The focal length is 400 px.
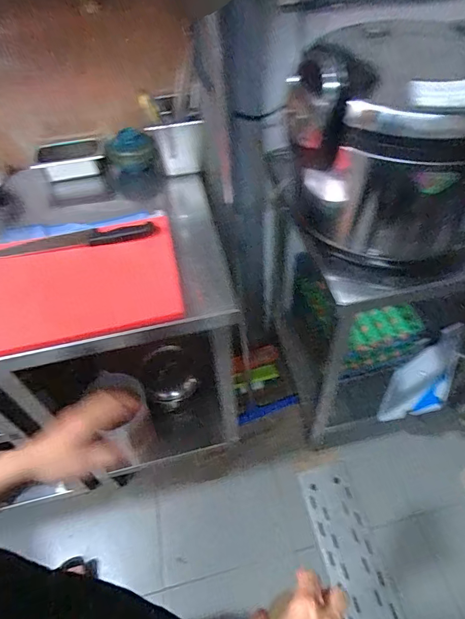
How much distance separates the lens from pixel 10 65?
3.336 feet

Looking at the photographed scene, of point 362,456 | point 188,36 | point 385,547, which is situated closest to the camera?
point 188,36

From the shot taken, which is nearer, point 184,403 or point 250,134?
point 250,134

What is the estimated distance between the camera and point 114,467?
124.6cm

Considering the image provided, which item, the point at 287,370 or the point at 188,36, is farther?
the point at 287,370

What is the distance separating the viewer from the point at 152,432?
125.4 centimetres

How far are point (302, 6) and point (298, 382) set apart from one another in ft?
3.691

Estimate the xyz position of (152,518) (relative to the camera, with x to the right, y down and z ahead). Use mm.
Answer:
(-261, 687, 1348)

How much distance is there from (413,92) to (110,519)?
142.5cm

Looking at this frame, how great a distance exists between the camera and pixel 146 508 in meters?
1.366

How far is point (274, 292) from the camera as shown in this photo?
1390 millimetres

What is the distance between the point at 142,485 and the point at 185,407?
0.344 m

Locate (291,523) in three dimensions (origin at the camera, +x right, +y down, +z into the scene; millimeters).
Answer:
(194, 693, 1310)

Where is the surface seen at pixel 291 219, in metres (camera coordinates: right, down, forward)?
(0.165, -0.250, 1.101)

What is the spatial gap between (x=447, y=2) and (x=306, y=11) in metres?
0.349

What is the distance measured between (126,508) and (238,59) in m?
1.361

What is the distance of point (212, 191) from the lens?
1.012 meters

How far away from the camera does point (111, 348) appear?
735 millimetres

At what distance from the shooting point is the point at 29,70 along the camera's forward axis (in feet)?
3.303

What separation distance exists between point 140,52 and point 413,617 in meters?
1.587

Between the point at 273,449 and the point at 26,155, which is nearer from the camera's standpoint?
the point at 26,155

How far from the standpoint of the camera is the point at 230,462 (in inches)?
56.28

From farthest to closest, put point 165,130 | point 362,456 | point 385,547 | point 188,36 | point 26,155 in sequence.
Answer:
point 362,456, point 385,547, point 26,155, point 165,130, point 188,36
